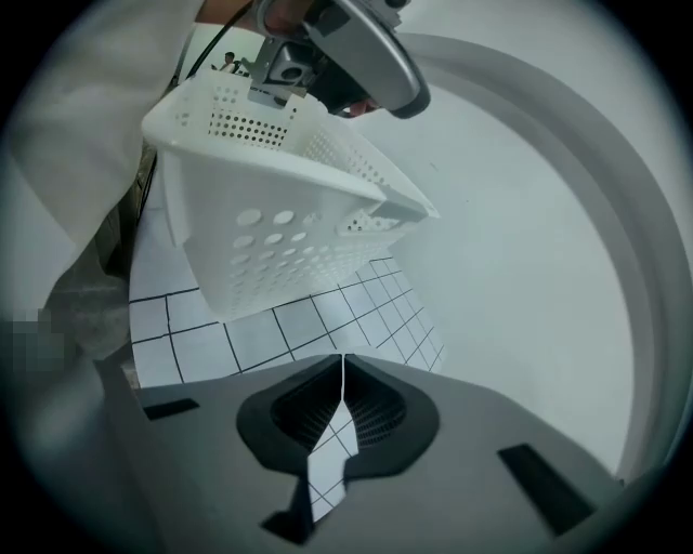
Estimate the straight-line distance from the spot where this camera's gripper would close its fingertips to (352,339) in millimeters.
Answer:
192

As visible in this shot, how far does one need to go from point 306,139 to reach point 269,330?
39.9cm

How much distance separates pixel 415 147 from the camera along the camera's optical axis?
0.52 meters

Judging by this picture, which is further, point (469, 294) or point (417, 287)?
point (417, 287)

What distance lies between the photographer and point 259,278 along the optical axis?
11.8 cm

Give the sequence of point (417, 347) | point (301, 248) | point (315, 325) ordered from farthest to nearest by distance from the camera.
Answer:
point (417, 347) > point (315, 325) > point (301, 248)

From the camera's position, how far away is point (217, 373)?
0.491ft

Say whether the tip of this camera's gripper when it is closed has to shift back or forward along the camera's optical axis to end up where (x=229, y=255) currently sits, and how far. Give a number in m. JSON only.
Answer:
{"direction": "back", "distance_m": 0.032}

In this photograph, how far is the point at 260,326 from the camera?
0.691 feet

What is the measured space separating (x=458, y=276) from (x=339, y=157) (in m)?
0.48

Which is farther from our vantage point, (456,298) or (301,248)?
(456,298)

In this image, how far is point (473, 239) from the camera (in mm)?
428

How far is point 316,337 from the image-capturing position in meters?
0.25

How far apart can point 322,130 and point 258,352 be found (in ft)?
1.40

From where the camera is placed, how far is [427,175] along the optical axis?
0.51 metres

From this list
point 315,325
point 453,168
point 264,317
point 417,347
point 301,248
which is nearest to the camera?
point 301,248

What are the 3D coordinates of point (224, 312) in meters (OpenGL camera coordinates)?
(-0.127, -0.037, -0.146)

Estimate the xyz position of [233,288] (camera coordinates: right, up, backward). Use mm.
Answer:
(-86, -9, -110)

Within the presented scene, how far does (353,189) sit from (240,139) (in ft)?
1.18

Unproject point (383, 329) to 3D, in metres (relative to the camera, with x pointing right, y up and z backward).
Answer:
(0.082, -0.115, -0.343)

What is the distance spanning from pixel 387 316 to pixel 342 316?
0.409 ft

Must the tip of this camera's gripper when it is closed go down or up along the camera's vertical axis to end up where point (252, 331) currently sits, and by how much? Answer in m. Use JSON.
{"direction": "down", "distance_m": 0.022}

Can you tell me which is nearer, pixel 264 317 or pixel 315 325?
pixel 264 317

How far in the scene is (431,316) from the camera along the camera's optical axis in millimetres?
548

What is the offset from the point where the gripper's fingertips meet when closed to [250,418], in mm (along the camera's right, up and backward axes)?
(-25, 6, 67)

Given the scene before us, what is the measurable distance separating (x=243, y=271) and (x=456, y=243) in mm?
575

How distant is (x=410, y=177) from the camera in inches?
21.86
